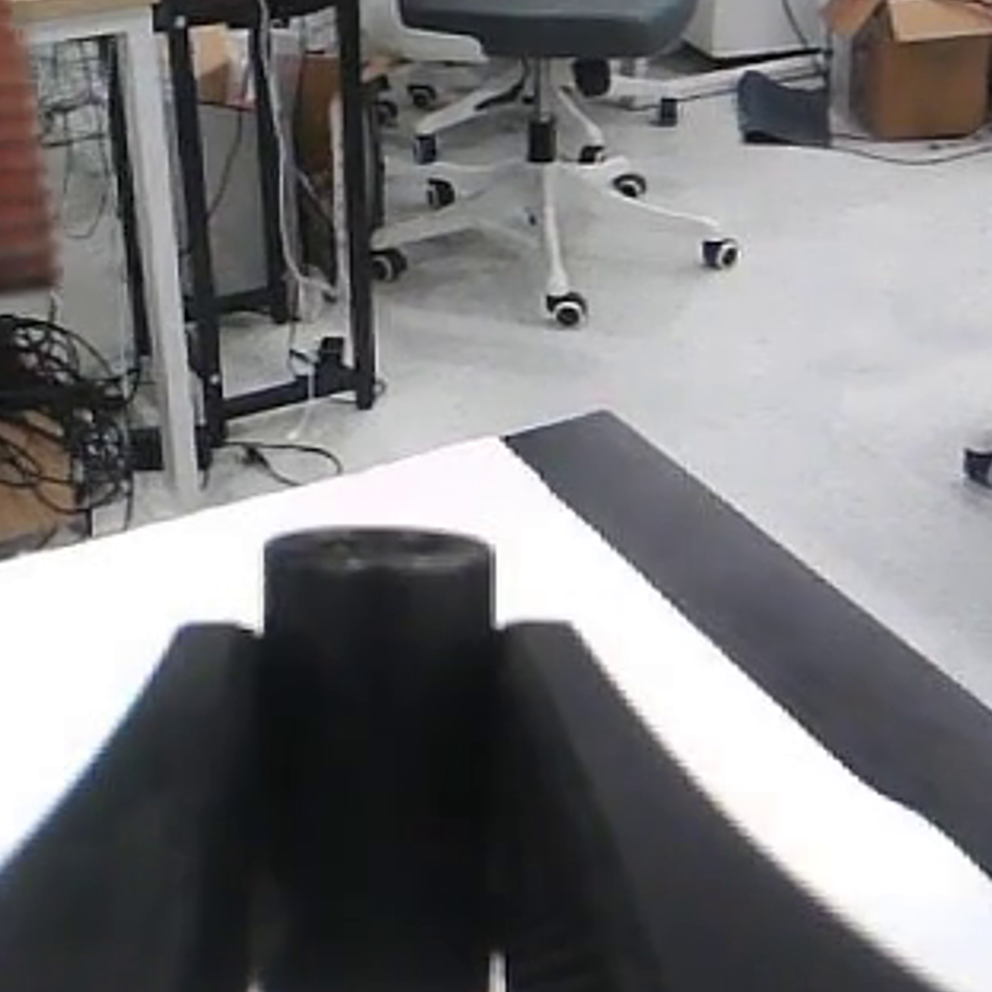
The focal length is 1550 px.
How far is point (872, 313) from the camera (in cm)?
259.0
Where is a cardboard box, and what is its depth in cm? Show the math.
Position in the image: (923, 49)
Opposite edges: (838, 61), (990, 70)
Size in pixels = sqrt((990 - 838)^2 + (70 - 61)^2) = 152 px
True size: about 32.7 cm
Depth = focal length * true size / size in pixels = 1550 * 32.7 / 152 = 333.5 cm
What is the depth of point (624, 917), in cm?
7.8
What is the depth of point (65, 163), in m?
3.226
